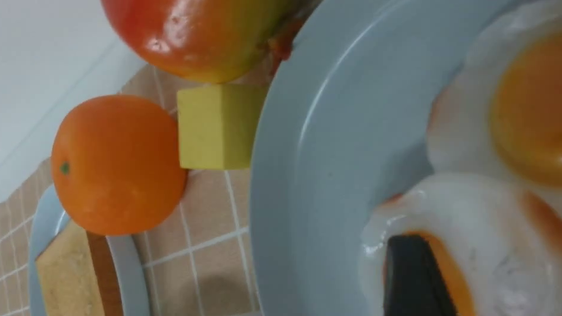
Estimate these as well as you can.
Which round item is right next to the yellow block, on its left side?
An orange fruit is right next to the yellow block on its left.
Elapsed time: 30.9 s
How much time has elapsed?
30.9 s
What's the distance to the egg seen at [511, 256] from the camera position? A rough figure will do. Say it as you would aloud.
Fourteen centimetres
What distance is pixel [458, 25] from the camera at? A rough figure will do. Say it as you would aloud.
Seventeen centimetres
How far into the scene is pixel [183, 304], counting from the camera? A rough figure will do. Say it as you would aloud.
Thirty-one centimetres
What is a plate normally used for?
A plate is normally used for serving and holding food.
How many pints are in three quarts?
6 pints
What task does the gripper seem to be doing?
Handling a fried egg
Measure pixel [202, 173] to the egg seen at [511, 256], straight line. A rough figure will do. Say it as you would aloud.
Eighteen centimetres
